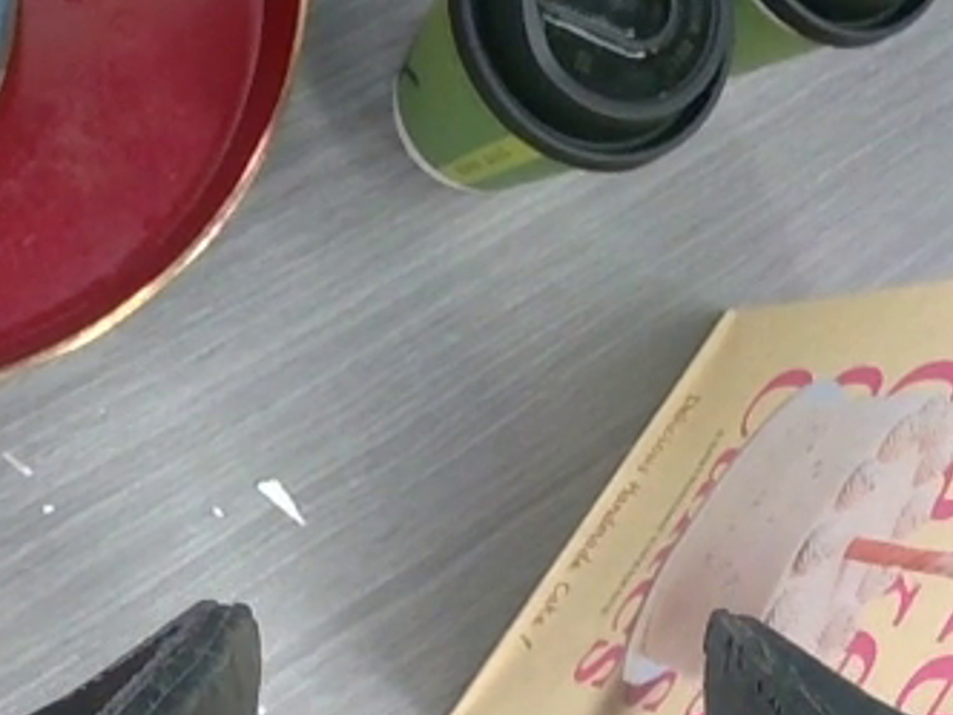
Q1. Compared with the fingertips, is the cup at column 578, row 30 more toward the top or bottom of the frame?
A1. The cup at column 578, row 30 is nearer the top of the frame than the fingertips.

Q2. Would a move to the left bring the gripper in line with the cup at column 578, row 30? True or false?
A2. False.

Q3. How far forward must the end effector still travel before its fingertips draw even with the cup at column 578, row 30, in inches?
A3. The cup at column 578, row 30: 8.3 in.

